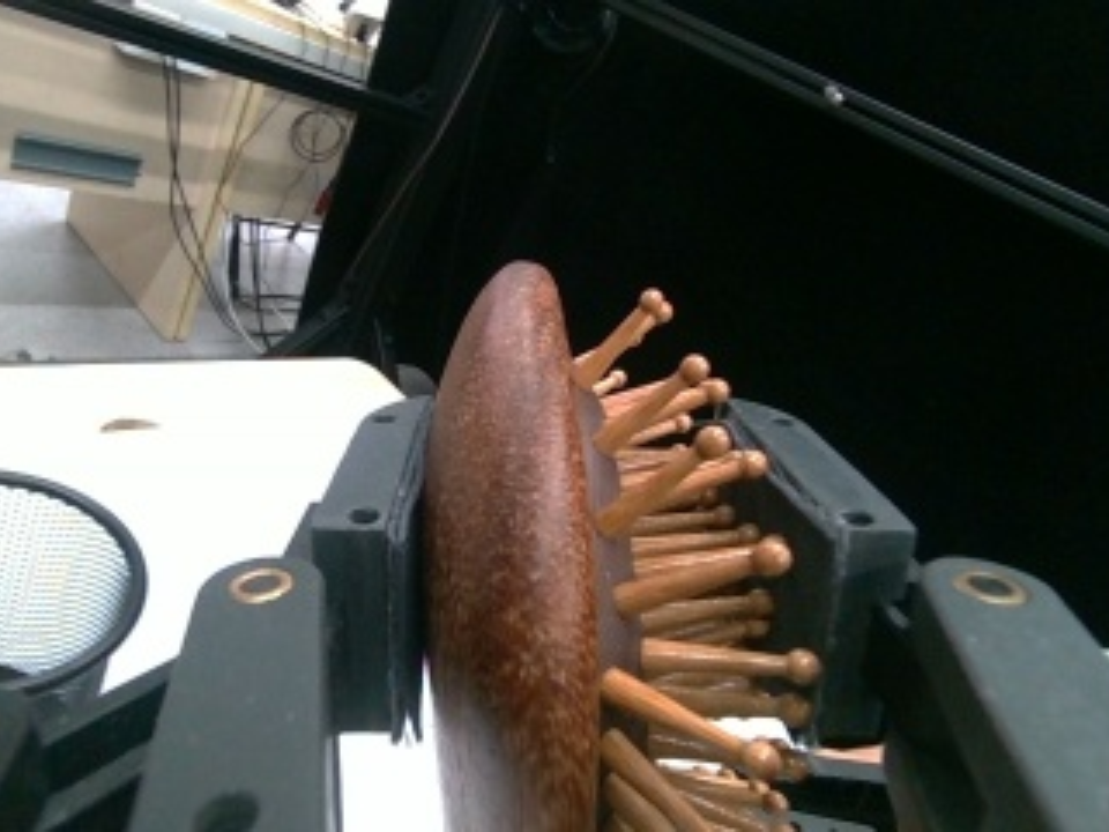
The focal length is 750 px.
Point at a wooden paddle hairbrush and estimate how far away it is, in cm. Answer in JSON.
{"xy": [573, 622], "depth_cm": 6.9}
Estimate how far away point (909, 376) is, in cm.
108.4
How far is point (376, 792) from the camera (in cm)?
31.8
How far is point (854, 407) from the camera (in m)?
1.140
